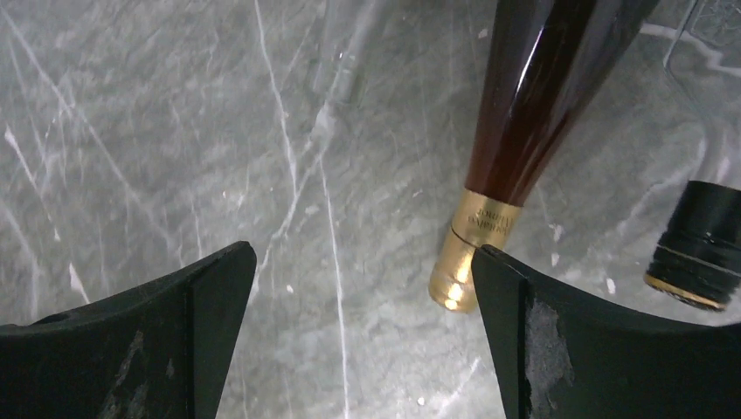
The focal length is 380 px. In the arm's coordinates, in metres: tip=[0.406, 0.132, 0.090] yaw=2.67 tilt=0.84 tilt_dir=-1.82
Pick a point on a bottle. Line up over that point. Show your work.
Bottle: pixel (562, 39)
Where the gripper would land: (400, 231)
Gap right in the image ≈ 0.076 m
Gap up in the image ≈ 0.086 m
Image right, in the arm's axes = (cos(yaw), sin(yaw)) = (cos(2.67), sin(2.67)) = (-0.891, 0.454)
Image up, in the arm's axes = (-sin(yaw), cos(yaw)) = (-0.454, -0.891)
Move = gap right · image right + gap up · image up = 0.076 · (-0.891, 0.454) + 0.086 · (-0.454, -0.891) = (-0.107, -0.042) m
Goal = tip + move = (0.406, 0.132) + (-0.107, -0.042) = (0.299, 0.090) m
Length of the move = √((-0.107)² + (-0.042)²) = 0.115 m
Lined up before moving (within 0.02 m)? 0.115 ≥ 0.02, so no
